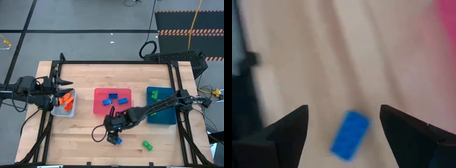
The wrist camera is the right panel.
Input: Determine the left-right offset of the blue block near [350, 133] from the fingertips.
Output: 0.016 meters to the right
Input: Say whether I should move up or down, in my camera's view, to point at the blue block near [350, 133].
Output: down
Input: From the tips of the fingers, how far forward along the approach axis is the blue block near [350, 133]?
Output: around 0.067 meters
